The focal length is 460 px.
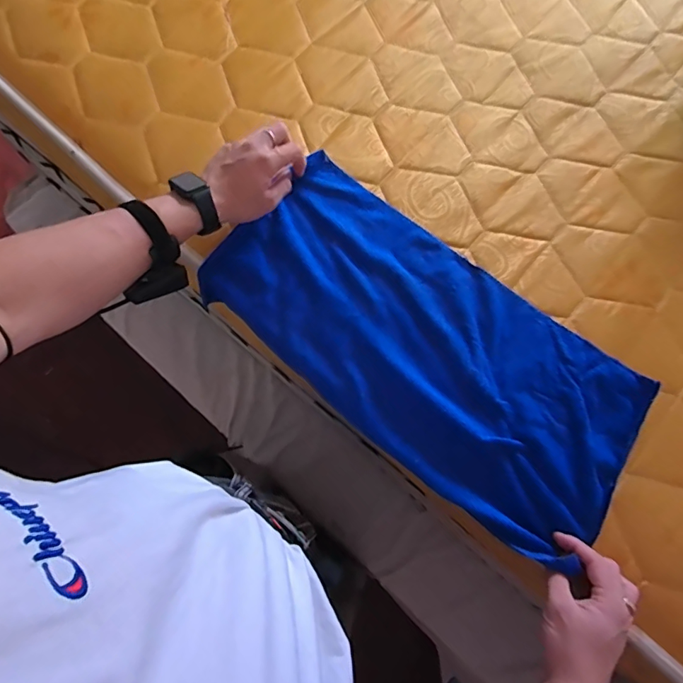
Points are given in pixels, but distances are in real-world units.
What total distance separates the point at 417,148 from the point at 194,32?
0.373 metres

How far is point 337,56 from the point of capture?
682 mm

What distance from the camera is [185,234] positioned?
514mm

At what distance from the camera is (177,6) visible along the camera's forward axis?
2.276 ft

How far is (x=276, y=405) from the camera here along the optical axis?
1.141 m

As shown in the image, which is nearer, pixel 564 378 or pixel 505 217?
pixel 564 378

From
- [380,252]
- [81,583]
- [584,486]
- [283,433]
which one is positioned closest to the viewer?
[81,583]

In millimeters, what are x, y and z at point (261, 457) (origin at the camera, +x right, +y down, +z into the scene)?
(-192, 281, 1121)

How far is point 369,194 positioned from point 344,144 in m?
0.090

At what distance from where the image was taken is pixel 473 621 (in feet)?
3.369

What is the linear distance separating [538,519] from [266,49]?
72.4 cm

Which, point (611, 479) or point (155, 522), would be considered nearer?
point (155, 522)

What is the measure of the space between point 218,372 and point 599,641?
93.2 centimetres

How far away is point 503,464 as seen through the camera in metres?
0.519

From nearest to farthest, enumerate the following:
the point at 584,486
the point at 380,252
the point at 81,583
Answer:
the point at 81,583 < the point at 584,486 < the point at 380,252

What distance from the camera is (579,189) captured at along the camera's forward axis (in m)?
0.636

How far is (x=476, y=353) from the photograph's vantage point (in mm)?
557

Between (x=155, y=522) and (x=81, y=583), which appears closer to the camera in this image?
(x=81, y=583)

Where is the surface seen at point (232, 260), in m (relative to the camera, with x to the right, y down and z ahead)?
(-0.139, -0.103, 0.588)

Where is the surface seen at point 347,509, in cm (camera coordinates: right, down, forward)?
(1.5, 40.8, 112.7)

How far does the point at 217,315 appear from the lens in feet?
3.230

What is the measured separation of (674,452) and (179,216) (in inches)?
24.13

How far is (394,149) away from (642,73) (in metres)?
0.406
